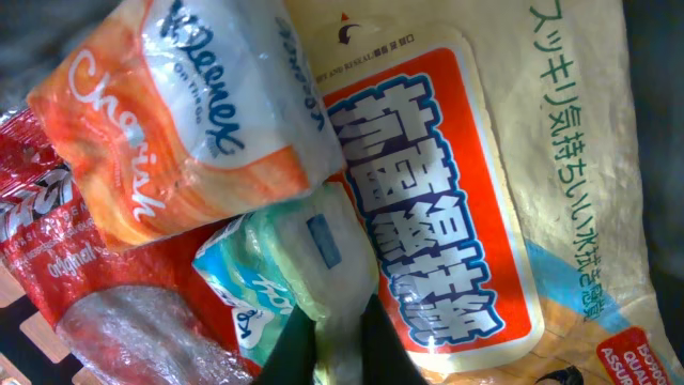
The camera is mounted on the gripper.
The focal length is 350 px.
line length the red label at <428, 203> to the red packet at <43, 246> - 5.7 inches.
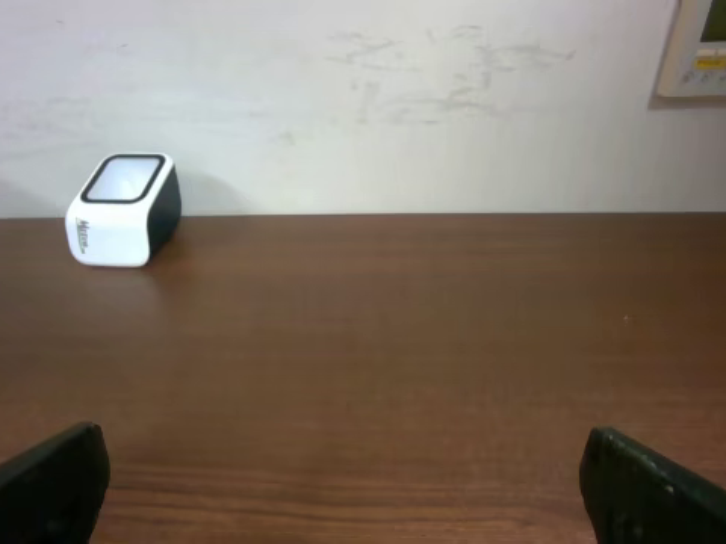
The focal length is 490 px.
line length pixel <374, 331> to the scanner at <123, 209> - 11.3 inches.
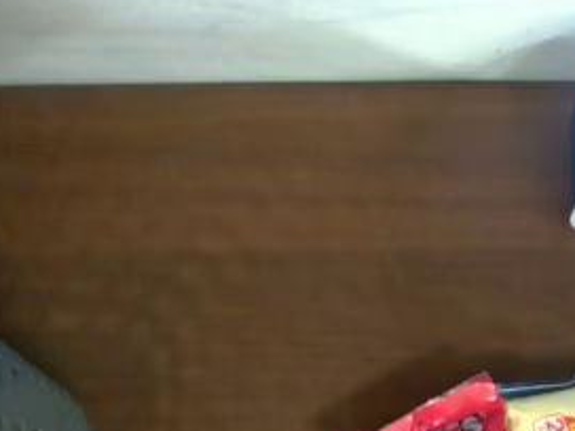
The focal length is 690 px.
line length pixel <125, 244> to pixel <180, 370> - 4.5 inches.
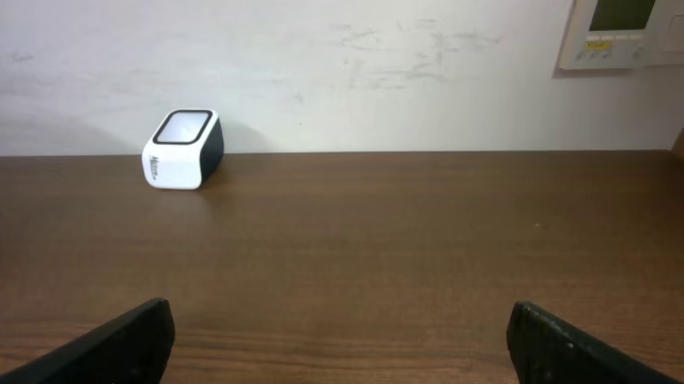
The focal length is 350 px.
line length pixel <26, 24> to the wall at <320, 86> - 18.7 inches.
